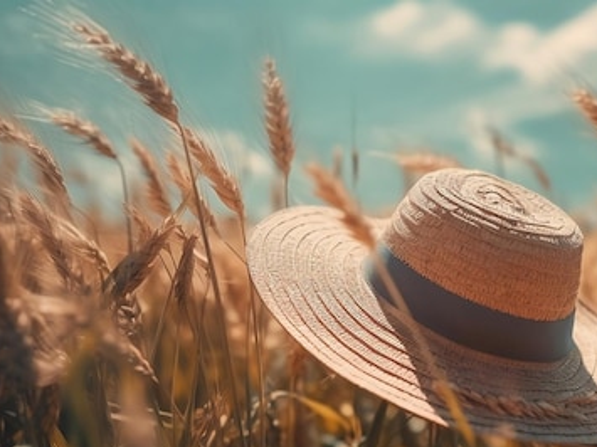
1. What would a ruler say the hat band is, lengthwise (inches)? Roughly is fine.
7 inches
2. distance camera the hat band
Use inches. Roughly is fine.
33 inches
